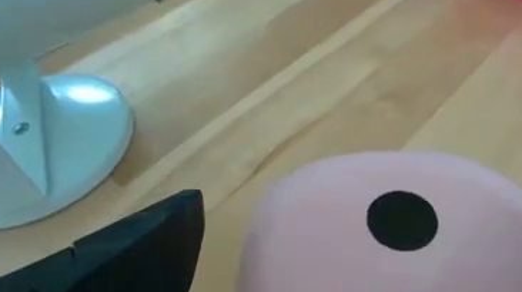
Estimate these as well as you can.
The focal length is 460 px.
The TCP reaches the pale pink die at (x=412, y=269) after a tool-frame translation of 0.9 centimetres right, 0.5 centimetres down and 1.6 centimetres back.
